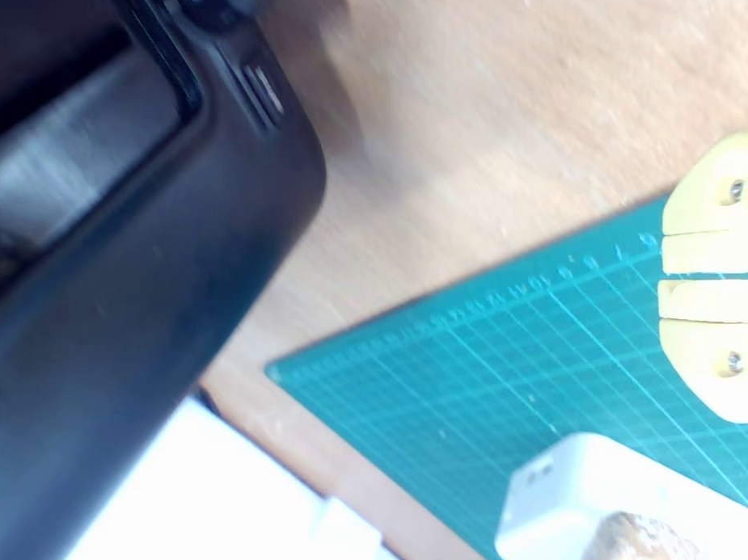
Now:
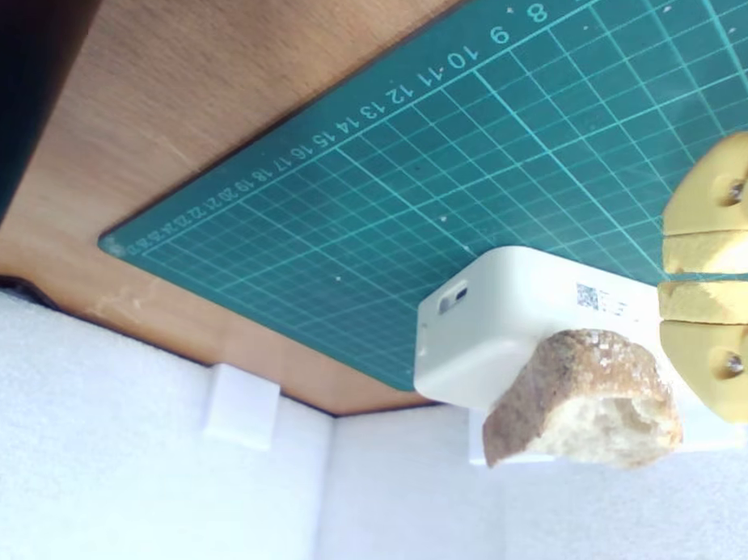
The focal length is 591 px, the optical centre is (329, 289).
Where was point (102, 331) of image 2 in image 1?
[247, 443]
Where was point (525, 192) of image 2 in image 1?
[599, 390]
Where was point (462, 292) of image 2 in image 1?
[547, 467]
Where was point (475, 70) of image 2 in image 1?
[550, 292]
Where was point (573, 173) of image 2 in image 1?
[638, 381]
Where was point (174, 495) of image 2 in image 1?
out of view
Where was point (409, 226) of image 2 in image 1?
[504, 400]
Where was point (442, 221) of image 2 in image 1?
[531, 400]
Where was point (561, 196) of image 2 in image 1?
[630, 398]
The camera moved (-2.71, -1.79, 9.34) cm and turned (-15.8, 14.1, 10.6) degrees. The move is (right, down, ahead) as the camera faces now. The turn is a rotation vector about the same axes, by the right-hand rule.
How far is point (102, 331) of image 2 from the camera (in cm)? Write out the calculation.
In image 1: (247, 443)
Lens distortion: small
Corrected for the turn = (247, 443) rotated by (15.8, -14.1, -10.6) degrees = (113, 307)
Parallax in y = 307 - 331 = -24 px
Pixels from centre = 307 - 289 = 18 px
Depth = (focal length × move down - pixels from centre × move ahead) / parallax = (591 × (-1.79) - 18 × 9.34) / (-24) = (-1057.89 - 168.12) / (-24) = -1226.01 / (-24) = 51.1 cm
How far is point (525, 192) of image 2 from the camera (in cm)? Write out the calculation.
In image 1: (599, 390)
Lens distortion: small
Corrected for the turn = (599, 390) rotated by (15.8, -14.1, -10.6) degrees = (436, 190)
Parallax in x = 436 - 525 = -89 px
Pixels from centre = 436 - 329 = 107 px
Depth = (focal length × move right - pixels from centre × move ahead) / parallax = (591 × (-2.71) - 107 × 9.34) / (-89) = (-1601.61 - 999.38) / (-89) = -2600.99 / (-89) = 29.2 cm
